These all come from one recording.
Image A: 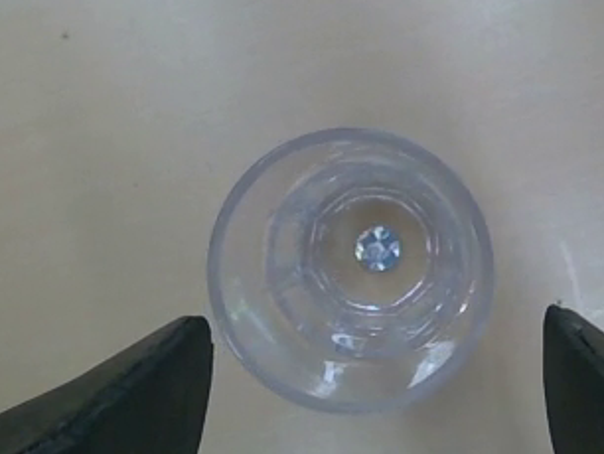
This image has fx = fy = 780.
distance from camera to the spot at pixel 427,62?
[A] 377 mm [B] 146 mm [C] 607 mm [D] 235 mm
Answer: D
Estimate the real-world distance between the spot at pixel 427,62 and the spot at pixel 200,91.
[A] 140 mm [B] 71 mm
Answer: B
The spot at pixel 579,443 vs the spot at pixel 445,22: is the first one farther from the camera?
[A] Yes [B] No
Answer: B
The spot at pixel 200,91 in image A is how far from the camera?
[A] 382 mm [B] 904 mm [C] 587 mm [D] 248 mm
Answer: D
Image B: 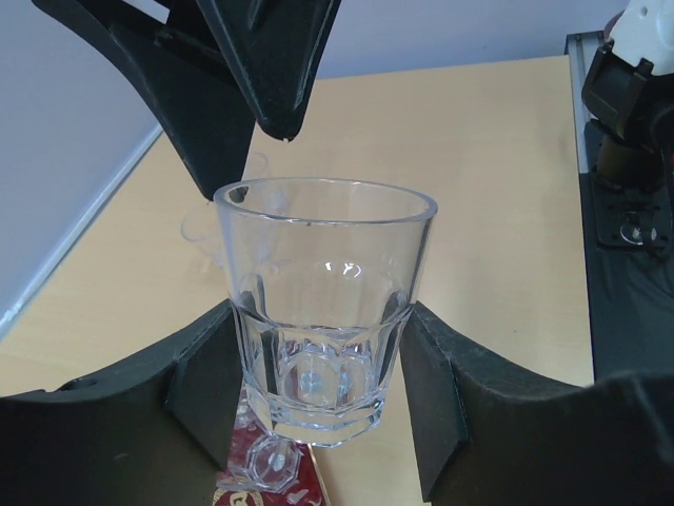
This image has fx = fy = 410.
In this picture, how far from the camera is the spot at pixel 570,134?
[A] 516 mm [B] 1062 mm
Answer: A
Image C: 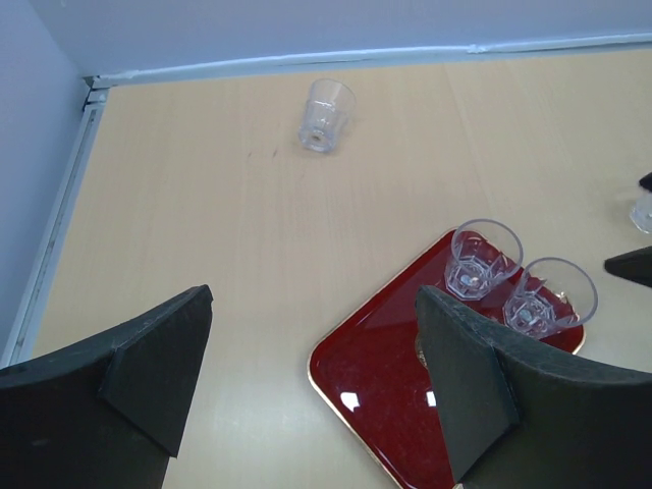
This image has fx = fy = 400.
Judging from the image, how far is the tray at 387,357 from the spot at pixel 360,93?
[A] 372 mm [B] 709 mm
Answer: A
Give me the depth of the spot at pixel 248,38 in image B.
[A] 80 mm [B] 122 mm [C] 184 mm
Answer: B
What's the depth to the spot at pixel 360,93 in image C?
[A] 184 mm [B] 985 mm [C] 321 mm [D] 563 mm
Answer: D
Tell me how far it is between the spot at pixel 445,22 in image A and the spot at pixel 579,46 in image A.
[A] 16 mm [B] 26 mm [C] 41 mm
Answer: C
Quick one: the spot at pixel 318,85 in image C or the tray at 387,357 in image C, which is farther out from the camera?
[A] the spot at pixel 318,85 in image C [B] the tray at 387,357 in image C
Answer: A
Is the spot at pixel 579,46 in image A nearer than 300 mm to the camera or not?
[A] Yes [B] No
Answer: A
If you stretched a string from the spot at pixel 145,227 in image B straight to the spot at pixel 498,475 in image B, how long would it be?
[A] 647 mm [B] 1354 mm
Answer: A
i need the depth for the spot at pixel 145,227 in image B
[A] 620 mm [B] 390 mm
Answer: A
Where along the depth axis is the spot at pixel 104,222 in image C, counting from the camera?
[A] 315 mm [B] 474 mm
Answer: B
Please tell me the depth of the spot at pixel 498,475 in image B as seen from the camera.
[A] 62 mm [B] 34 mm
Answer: A
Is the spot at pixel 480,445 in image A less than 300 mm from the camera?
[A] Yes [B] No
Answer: A
